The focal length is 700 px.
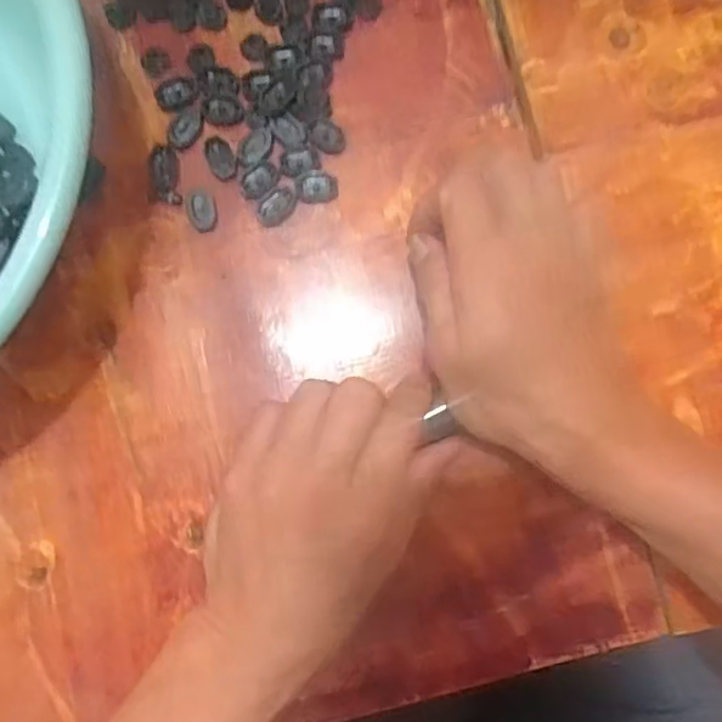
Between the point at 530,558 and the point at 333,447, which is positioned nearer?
the point at 333,447

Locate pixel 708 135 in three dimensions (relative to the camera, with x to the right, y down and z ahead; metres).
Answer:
(0.181, -0.118, 0.365)

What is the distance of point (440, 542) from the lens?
344 mm

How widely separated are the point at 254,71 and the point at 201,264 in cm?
10.3

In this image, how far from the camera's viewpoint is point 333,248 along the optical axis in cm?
35.8

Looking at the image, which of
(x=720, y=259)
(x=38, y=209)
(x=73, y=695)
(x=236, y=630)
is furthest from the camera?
(x=720, y=259)

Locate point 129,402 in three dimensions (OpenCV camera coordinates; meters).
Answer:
(-0.115, 0.021, 0.346)

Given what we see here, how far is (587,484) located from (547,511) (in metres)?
0.044

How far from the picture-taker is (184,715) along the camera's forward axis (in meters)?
0.279

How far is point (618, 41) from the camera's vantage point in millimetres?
368

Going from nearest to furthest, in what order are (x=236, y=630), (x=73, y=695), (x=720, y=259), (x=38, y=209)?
(x=38, y=209)
(x=236, y=630)
(x=73, y=695)
(x=720, y=259)

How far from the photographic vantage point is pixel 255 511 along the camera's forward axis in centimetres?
28.3

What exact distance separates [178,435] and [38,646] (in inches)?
4.66

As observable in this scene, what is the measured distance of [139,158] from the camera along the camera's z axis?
35.7 centimetres

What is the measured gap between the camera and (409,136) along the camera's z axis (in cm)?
36.2

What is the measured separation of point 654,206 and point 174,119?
0.825 ft

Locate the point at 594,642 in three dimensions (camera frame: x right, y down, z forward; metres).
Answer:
(0.115, 0.138, 0.343)

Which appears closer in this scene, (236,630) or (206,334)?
(236,630)

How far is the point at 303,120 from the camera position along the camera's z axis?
35.6 cm

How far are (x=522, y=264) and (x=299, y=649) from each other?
0.187 meters

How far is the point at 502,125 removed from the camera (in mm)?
365

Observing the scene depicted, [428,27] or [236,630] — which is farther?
[428,27]

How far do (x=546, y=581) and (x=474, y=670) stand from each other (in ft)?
0.182
